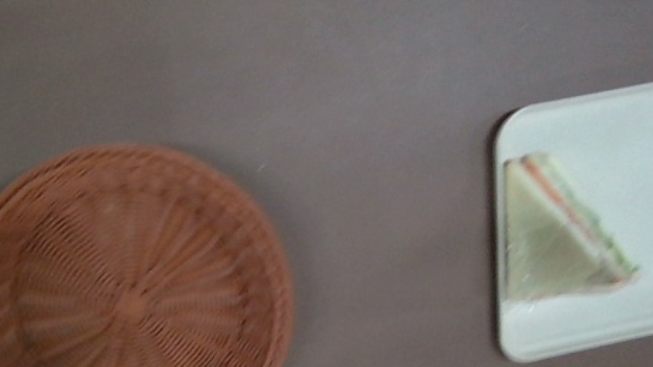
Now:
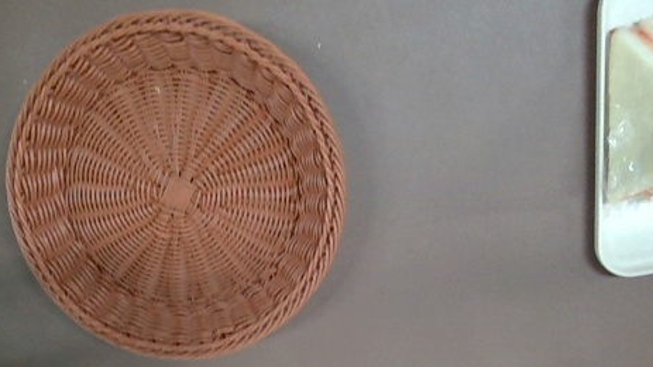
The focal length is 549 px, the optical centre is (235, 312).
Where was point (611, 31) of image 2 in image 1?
[505, 163]
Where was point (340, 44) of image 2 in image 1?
[280, 167]
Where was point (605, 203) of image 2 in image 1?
[506, 301]
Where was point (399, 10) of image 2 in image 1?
[332, 139]
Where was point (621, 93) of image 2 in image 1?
[514, 213]
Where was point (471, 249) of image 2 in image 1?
[398, 342]
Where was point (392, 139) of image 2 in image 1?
[328, 249]
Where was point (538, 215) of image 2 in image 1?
[452, 311]
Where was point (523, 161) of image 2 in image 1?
[439, 267]
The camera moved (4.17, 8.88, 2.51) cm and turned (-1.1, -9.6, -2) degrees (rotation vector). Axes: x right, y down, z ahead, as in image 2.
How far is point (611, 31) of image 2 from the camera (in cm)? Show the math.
Same point in image 1: (505, 163)
Lens distortion: small
Corrected for the turn = (505, 163) rotated by (1.1, 9.6, 2) degrees = (639, 147)
Parallax in y = 147 - 31 = 116 px
Pixels from centre = 147 - 312 = -165 px
Depth = (focal length × move down - pixels from centre × move ahead) / parallax = (549 × 8.88 - (-165) × 2.51) / 116 = (4875.12 - (-414.15)) / 116 = 5289.27 / 116 = 45.6 cm
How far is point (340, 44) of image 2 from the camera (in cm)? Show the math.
Same point in image 1: (280, 167)
Lens distortion: small
Corrected for the turn = (280, 167) rotated by (1.1, 9.6, 2) degrees = (381, 155)
Parallax in y = 155 - 44 = 111 px
Pixels from centre = 155 - 312 = -157 px
Depth = (focal length × move down - pixels from centre × move ahead) / parallax = (549 × 8.88 - (-157) × 2.51) / 111 = (4875.12 - (-394.07)) / 111 = 5269.19 / 111 = 47.5 cm
